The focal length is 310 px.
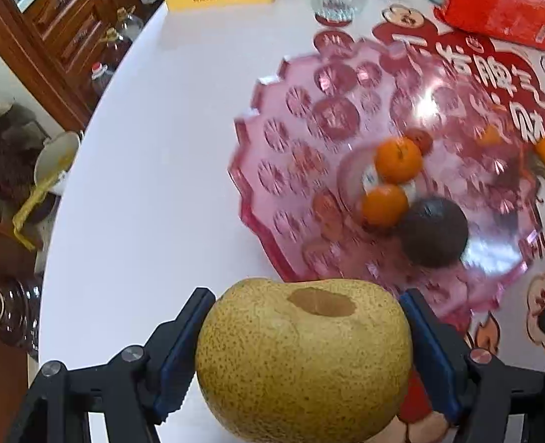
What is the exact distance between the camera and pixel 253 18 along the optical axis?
0.39 meters

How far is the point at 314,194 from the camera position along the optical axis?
27.8 cm

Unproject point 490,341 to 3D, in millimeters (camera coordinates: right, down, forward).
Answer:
(211, 121, 229)

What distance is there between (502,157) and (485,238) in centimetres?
8.8

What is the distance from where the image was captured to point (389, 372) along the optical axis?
73mm

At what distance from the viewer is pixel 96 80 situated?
3.546 ft

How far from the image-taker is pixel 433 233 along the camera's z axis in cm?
20.6

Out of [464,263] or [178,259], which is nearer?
[464,263]

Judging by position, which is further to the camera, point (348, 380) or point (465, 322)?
point (465, 322)

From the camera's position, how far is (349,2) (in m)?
0.36

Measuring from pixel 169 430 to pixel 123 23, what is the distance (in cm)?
158.7

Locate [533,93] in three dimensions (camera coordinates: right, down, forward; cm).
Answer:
(41.1, -20.5, 32.4)

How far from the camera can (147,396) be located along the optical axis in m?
0.07

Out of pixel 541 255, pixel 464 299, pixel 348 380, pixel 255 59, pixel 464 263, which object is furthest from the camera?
pixel 255 59

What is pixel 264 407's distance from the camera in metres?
0.07

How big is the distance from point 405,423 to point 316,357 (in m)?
0.23

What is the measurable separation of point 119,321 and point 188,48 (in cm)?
35.6

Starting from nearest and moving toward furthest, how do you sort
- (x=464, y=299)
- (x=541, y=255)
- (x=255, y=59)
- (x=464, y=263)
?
(x=464, y=299), (x=464, y=263), (x=541, y=255), (x=255, y=59)

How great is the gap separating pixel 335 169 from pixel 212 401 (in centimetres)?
25.0

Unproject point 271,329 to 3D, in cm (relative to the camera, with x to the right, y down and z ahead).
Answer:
(-0.1, 2.9, 8.0)

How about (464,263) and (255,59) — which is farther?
(255,59)

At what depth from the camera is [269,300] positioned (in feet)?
0.30

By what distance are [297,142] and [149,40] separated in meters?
0.32
